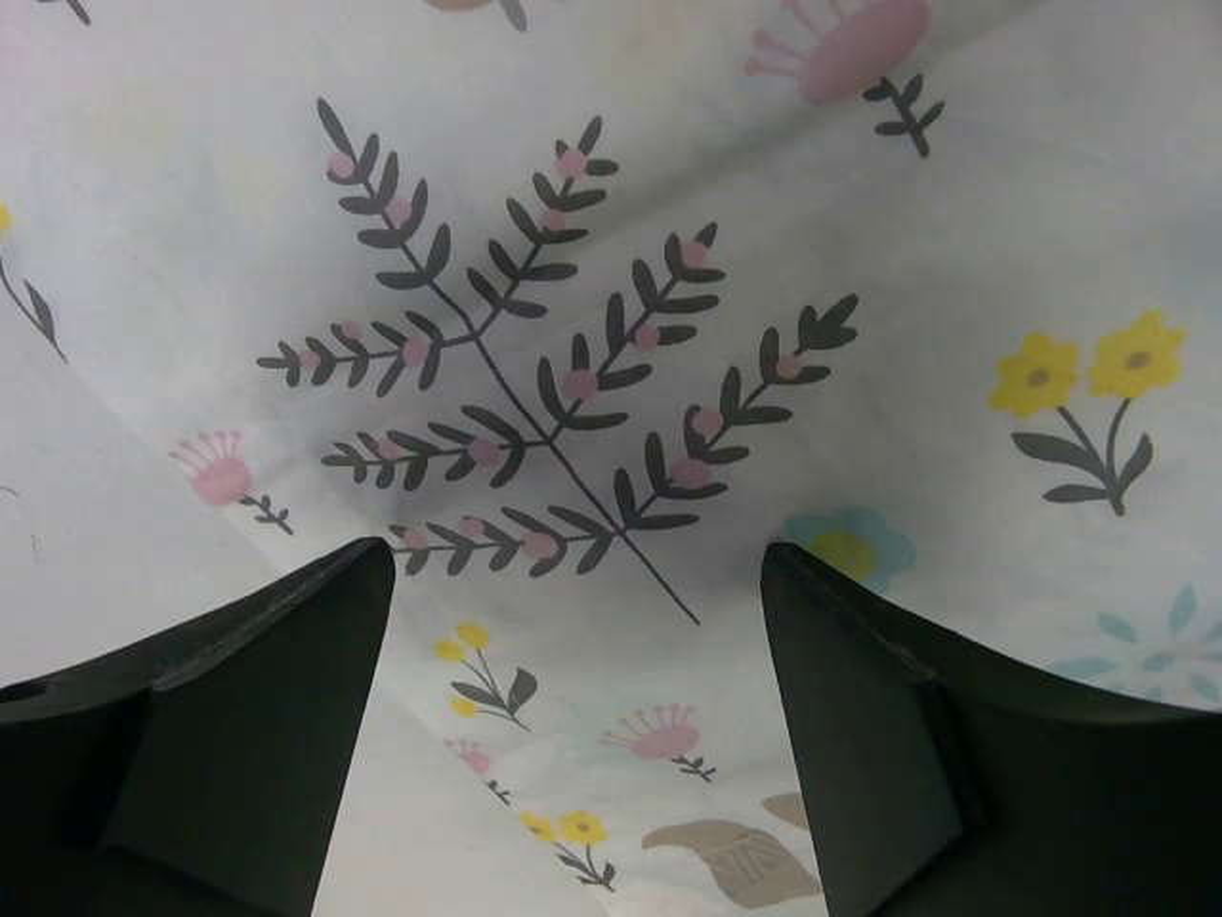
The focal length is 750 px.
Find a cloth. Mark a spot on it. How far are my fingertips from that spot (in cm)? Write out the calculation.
Where the fingertips would meet: at (575, 555), depth: about 14.9 cm
Cloth: at (583, 300), depth: about 12.5 cm
Forward = object depth - fingertip depth = 12.5 - 14.9 = -2.4 cm
Right of the fingertips: about 0.2 cm
Down from the fingertips: about -4.5 cm
Total distance = sqrt(forward^2 + right^2 + down^2) = sqrt((-2.4)^2 + 0.2^2 + (-4.5)^2) = 5.1 cm
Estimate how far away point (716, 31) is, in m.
0.10
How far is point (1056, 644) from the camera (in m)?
0.15
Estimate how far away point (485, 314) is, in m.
0.13
